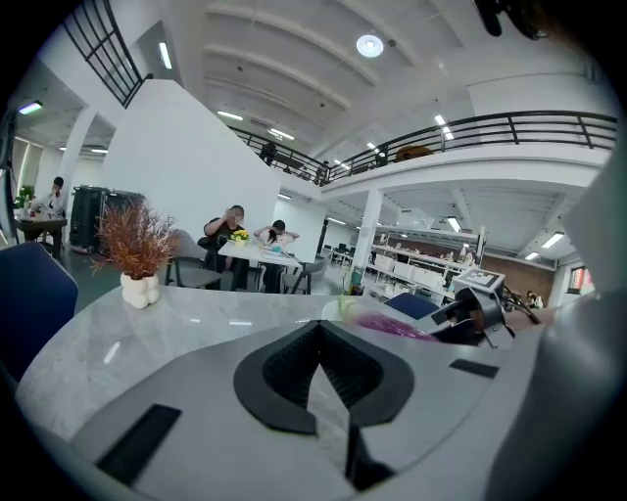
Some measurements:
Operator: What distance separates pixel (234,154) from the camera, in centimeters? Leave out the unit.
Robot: 240.8
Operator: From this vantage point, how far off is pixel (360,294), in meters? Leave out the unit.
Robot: 2.626
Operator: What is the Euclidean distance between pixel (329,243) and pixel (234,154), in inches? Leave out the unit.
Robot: 201.4
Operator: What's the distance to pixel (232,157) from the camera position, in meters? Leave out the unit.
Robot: 2.401
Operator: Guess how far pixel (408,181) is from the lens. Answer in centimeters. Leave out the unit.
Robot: 231.4
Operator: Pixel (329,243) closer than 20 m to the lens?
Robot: Yes
